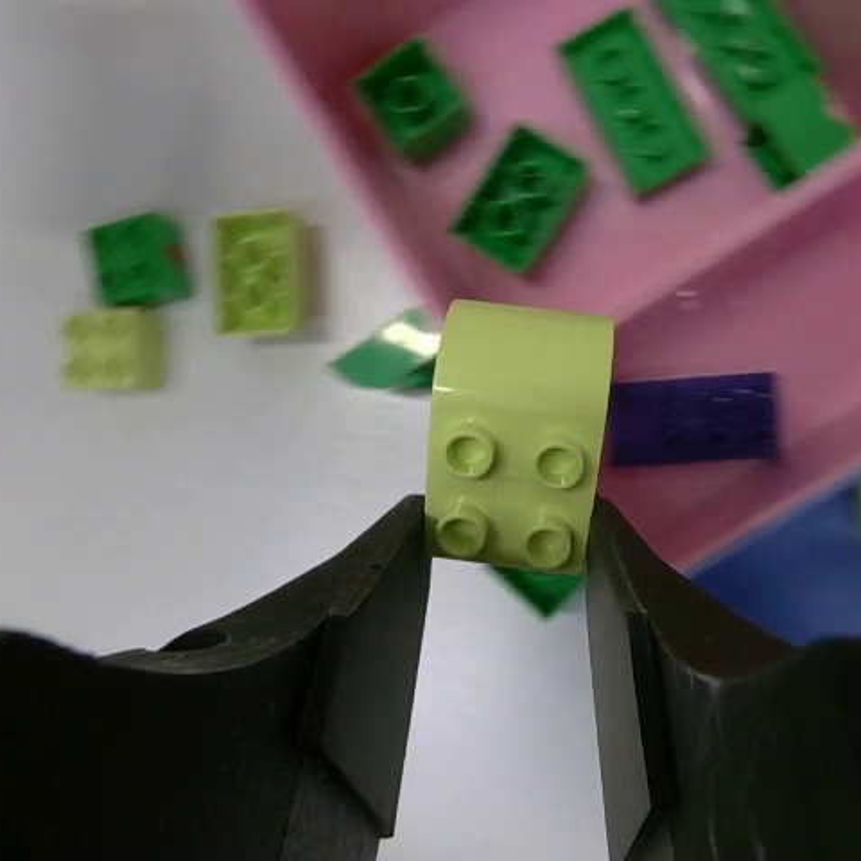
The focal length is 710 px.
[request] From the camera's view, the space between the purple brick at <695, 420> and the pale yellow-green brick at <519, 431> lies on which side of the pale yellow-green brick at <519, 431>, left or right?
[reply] right
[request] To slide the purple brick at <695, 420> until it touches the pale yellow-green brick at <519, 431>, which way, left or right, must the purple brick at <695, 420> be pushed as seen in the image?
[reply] left
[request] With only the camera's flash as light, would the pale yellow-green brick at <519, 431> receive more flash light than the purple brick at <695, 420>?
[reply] yes
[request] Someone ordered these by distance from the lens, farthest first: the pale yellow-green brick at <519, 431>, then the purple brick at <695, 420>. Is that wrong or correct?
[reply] wrong
